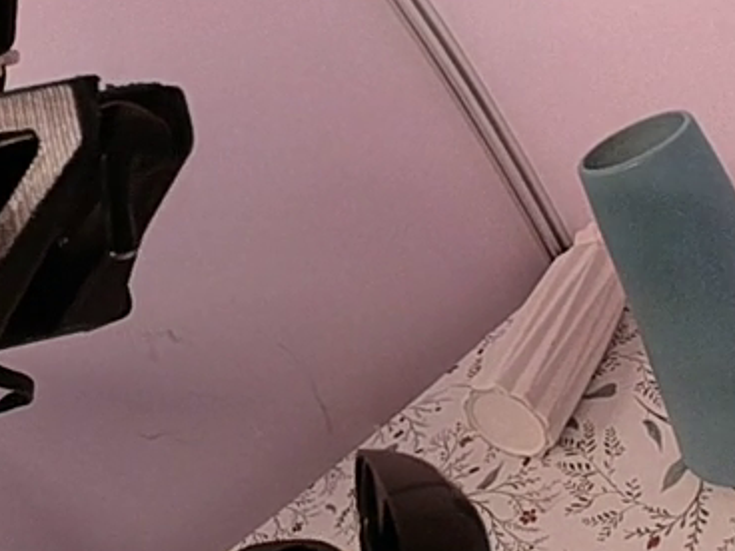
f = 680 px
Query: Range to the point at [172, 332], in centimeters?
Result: 69.0
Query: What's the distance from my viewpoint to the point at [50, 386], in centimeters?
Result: 64.3
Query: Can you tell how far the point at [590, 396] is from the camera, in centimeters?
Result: 54.3
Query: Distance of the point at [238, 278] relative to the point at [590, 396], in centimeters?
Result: 37.8
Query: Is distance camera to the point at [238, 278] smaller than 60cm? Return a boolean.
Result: false
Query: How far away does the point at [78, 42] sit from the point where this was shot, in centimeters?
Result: 63.7
